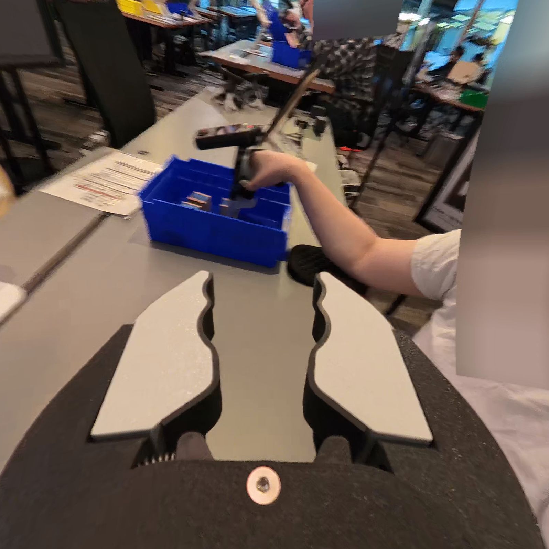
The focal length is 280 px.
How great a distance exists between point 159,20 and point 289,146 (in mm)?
3542

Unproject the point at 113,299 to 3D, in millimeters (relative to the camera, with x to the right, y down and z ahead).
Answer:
(-264, 43, 443)

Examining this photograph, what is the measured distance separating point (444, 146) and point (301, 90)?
392.8 centimetres

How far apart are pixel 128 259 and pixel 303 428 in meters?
0.422

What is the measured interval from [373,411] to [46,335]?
1.522 ft

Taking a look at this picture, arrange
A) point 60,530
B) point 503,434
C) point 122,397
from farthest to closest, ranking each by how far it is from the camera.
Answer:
1. point 503,434
2. point 122,397
3. point 60,530

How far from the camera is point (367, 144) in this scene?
236.0cm

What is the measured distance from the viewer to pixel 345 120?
2.155m

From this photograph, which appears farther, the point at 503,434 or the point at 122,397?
the point at 503,434

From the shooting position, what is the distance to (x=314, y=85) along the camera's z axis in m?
1.744

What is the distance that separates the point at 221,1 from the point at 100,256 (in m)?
6.598

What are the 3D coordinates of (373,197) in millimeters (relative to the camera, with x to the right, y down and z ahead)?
(960, -735, 2794)

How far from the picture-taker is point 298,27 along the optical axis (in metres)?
1.933

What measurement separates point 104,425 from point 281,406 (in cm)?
35.5

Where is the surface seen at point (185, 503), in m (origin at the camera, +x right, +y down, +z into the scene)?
(-0.015, 0.039, 0.044)

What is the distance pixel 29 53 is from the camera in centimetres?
73.2

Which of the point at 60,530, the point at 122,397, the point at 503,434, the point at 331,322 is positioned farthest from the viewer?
the point at 503,434

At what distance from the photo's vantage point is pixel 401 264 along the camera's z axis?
1.650ft

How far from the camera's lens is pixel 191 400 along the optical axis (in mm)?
65

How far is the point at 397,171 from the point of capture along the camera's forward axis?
3.535 m

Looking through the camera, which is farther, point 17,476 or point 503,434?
point 503,434

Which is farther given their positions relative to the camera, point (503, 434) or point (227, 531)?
point (503, 434)

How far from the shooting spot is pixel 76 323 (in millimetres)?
396
